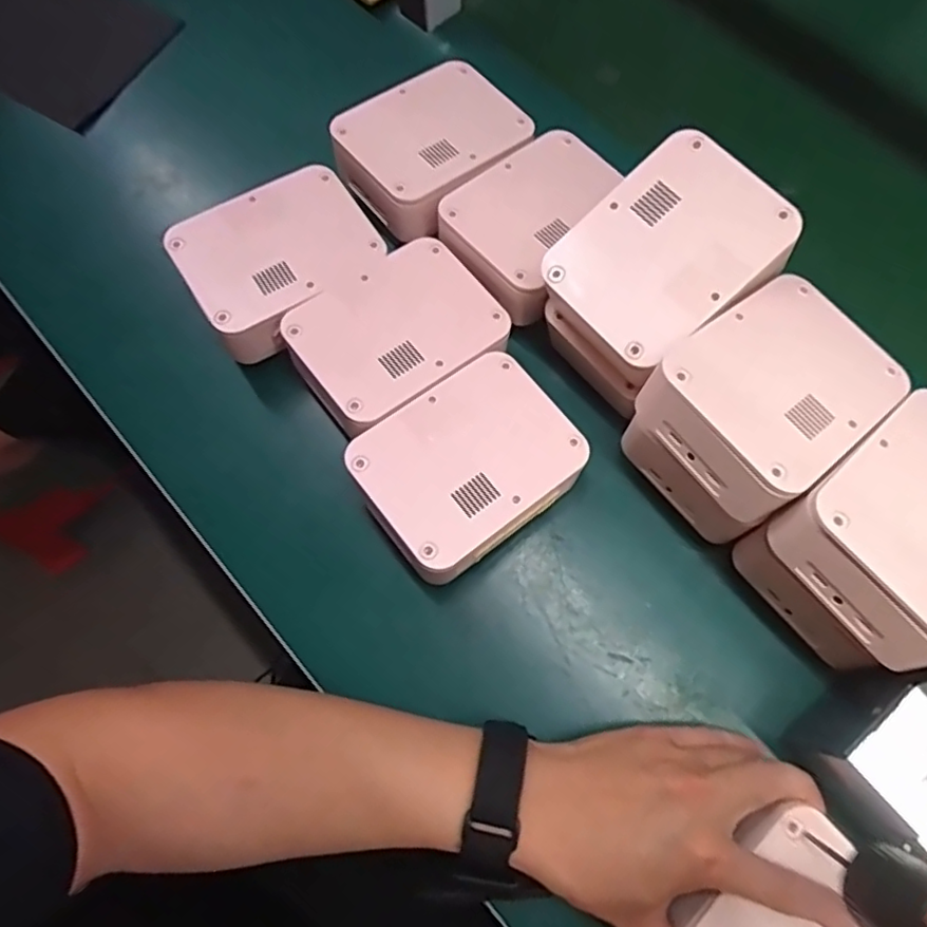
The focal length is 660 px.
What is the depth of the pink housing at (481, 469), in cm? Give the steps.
Endpoints: (381, 528), (550, 398)
Real size: about 13.7 cm
Apparent size = sqrt((550 - 381)^2 + (528 - 398)^2) = 213 px
Distance = focal length * real size / apparent size = 660 * 13.7 / 213 = 42.5 cm
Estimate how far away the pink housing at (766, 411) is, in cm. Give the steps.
Endpoints: (660, 493), (849, 317)
Real size: about 14.2 cm
Apparent size = sqrt((849 - 660)^2 + (493 - 317)^2) = 258 px
Distance = focal length * real size / apparent size = 660 * 14.2 / 258 = 36.3 cm
